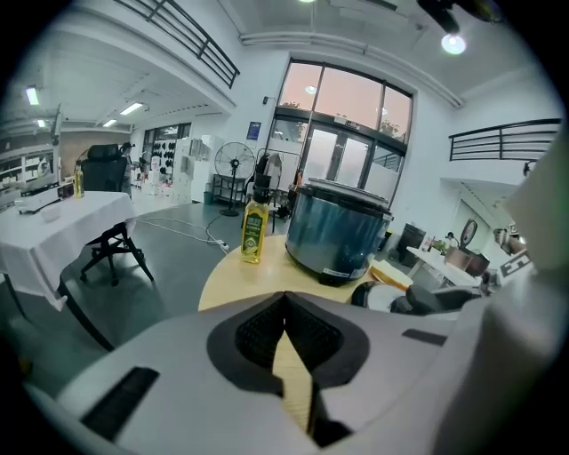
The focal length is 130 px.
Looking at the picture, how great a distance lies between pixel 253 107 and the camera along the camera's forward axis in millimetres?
2597

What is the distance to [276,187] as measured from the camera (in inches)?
125.26

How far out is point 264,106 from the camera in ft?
8.408

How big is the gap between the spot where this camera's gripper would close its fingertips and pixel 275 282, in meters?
0.178

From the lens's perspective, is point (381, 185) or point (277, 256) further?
point (381, 185)

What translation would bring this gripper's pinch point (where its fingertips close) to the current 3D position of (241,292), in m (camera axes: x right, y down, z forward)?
(-0.084, 0.068, 0.118)

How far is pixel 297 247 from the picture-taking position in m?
0.311

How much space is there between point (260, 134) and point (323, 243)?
3.447m

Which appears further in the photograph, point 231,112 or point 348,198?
point 231,112

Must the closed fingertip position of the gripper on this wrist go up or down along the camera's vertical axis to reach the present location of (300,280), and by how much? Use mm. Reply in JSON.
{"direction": "down", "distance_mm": 69}

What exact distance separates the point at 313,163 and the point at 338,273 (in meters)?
3.375

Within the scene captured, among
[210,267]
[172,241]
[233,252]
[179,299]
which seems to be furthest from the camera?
[172,241]

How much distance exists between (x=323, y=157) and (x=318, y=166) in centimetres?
24.8

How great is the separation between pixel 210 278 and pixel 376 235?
34.4 centimetres

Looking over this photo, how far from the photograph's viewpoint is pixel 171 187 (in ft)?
10.702

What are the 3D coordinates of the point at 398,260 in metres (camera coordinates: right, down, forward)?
(2.726, 0.794, 2.542)

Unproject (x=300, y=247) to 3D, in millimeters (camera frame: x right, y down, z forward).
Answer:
(41, 47, 303)

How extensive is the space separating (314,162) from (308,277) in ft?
11.056

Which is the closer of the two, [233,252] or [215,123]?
[233,252]

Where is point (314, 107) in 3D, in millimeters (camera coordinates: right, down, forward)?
(778, -2985, 2630)

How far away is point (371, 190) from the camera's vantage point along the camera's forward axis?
3.067 meters

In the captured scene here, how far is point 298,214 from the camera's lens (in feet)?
0.998

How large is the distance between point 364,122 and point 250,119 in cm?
285.6

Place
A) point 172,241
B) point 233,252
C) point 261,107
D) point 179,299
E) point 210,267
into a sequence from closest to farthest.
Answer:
point 233,252 < point 179,299 < point 210,267 < point 172,241 < point 261,107

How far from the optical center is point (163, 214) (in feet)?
6.469

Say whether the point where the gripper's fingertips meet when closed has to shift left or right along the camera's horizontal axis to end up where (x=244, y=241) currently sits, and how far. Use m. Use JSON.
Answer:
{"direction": "left", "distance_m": 0.096}

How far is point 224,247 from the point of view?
1.546 m
